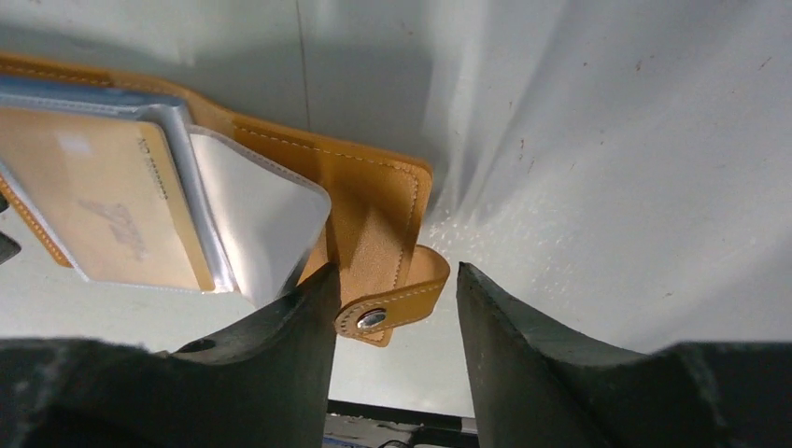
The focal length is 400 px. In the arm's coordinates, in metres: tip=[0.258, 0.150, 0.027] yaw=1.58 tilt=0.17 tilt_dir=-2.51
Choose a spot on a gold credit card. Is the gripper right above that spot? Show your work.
Gold credit card: pixel (89, 163)
Going straight down, the gripper lands at: (397, 271)
Gap right in the picture ≈ -0.097 m
Gap up in the picture ≈ 0.044 m
Picture right, in the arm's axes = (cos(yaw), sin(yaw)) = (cos(1.58), sin(1.58)) = (-0.009, 1.000)
Picture up, in the arm's axes = (-sin(yaw), cos(yaw)) = (-1.000, -0.009)
Move = gap right × picture right + gap up × picture up = -0.097 × (-0.009, 1.000) + 0.044 × (-1.000, -0.009) = (-0.043, -0.097) m
Goal = tip + move = (0.258, 0.150) + (-0.043, -0.097) = (0.215, 0.053) m
Length of the move = √((-0.043)² + (-0.097)²) = 0.106 m
Lined up (within 0.02 m)? 0.106 ≥ 0.02, so no
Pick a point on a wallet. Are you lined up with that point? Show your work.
Wallet: pixel (374, 181)
Going straight down, the gripper lands at: (397, 271)
Gap right in the picture ≈ -0.008 m
Gap up in the picture ≈ 0.038 m
Picture right, in the arm's axes = (cos(yaw), sin(yaw)) = (cos(1.58), sin(1.58)) = (-0.009, 1.000)
Picture up, in the arm's axes = (-sin(yaw), cos(yaw)) = (-1.000, -0.009)
Move = gap right × picture right + gap up × picture up = -0.008 × (-0.009, 1.000) + 0.038 × (-1.000, -0.009) = (-0.038, -0.008) m
Goal = tip + move = (0.258, 0.150) + (-0.038, -0.008) = (0.220, 0.142) m
Length of the move = √((-0.038)² + (-0.008)²) = 0.039 m
Lined up (within 0.02 m)? 0.039 ≥ 0.02, so no
